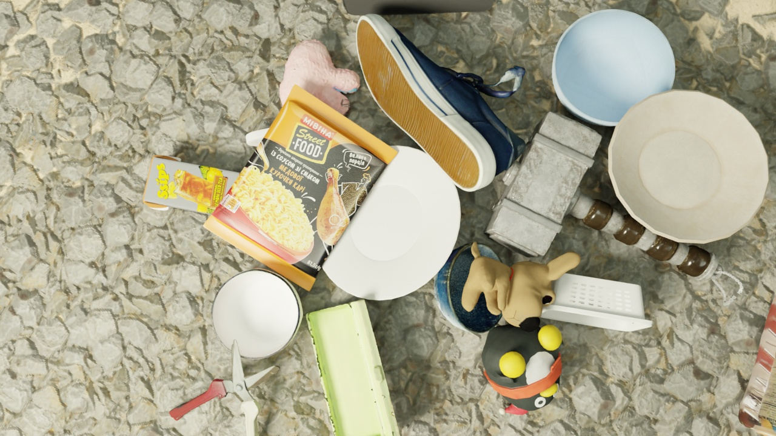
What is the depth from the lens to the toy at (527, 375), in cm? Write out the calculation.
Opposite edges: (518, 327), (518, 415)
True size across the view ≈ 11.0 cm
Apparent size = 415 - 327 = 88 px
Focal length ≈ 560 px
Depth = focal length × true size / apparent size = 560 × 11.0 / 88 = 70.0 cm
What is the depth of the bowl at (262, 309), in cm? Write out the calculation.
Opposite edges: (212, 314), (303, 314)
True size across the view ≈ 12.0 cm
Apparent size = 303 - 212 = 91 px
Depth = focal length × true size / apparent size = 560 × 12.0 / 91 = 73.8 cm
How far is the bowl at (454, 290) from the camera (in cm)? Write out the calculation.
Opposite edges: (471, 243), (471, 332)
True size across the view ≈ 11.4 cm
Apparent size = 332 - 243 = 89 px
Depth = focal length × true size / apparent size = 560 × 11.4 / 89 = 71.7 cm
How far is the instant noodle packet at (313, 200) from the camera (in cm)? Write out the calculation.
Opposite edges: (347, 118), (255, 259)
True size across the view ≈ 22.0 cm
Apparent size = √((347 - 255)² + (259 - 118)²) = 168 px
Depth = focal length × true size / apparent size = 560 × 22.0 / 168 = 73.3 cm
